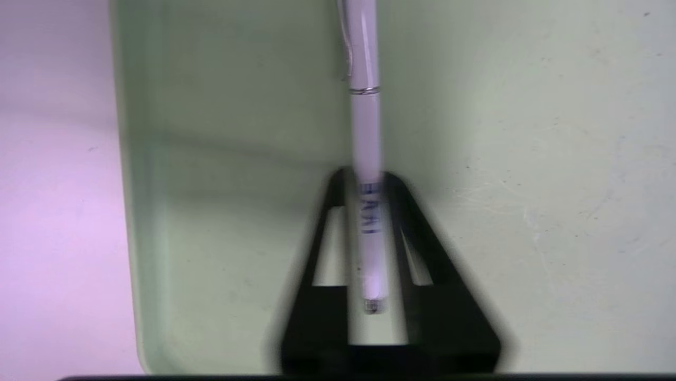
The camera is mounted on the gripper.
### Tell me the distance from the camera to the spot at [26, 173]. In inches, please. Roughly is fine.
5

### How far away does the spot at [561, 291] sit from the point where this was shot? In inches, please. Roughly is fine.
5

### The spot at [491, 246] to the spot at [311, 181], how far? In inches, please. Roughly is fine.
3

### hey which is further back, the spot at [101, 334] or the spot at [543, 81]
spot at [101, 334]

### Find out if the spot at [311, 181] is farther than 2 inches from the camera
Yes or no?
Yes

### What distance separates the spot at [491, 246] from the camera? In inches, please. Roughly is fine.
5

